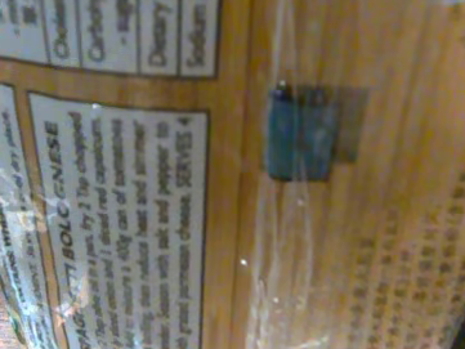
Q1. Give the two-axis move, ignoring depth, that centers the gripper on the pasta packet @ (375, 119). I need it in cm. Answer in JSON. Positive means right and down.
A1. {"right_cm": 1.7, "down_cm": -5.8}

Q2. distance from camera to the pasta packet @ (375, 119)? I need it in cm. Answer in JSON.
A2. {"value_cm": 3.9}

